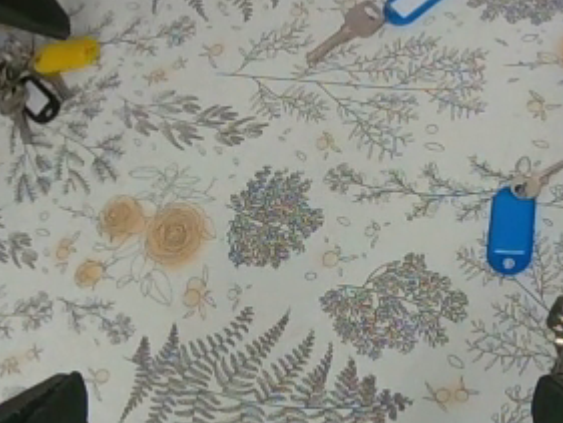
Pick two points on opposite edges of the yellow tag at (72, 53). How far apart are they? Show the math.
Real span ≈ 4.5 cm
Endpoints: (35, 62), (98, 48)
Span in pixels = √((98 - 35)² + (62 - 48)²) = 65 px
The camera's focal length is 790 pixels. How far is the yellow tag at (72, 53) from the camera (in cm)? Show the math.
Distance from the camera = focal length · real span / span in pixels = 790 · 4.5 / 65 = 54.7 cm
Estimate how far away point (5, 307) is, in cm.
47.6
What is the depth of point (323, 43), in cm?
47.0
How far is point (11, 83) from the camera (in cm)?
53.9
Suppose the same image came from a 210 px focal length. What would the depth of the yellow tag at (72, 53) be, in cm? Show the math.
Distance from the camera = focal length · real span / span in pixels = 210 · 4.5 / 65 = 14.5 cm
